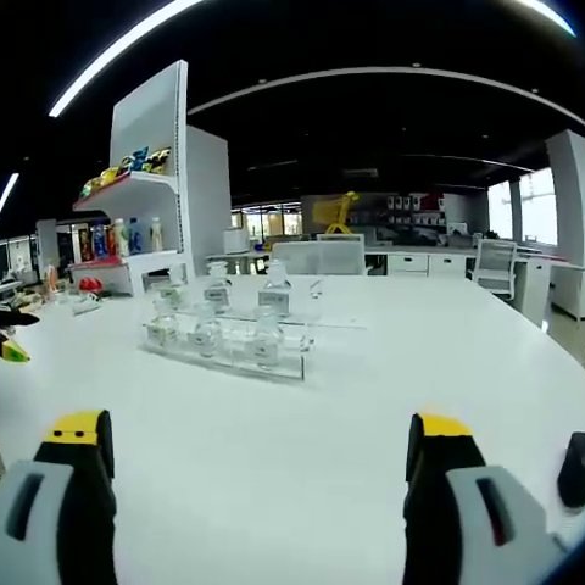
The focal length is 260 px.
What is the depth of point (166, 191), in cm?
117.9
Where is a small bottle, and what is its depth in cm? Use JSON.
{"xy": [216, 293], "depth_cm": 44.0}
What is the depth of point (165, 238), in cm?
126.7
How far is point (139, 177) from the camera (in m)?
0.968
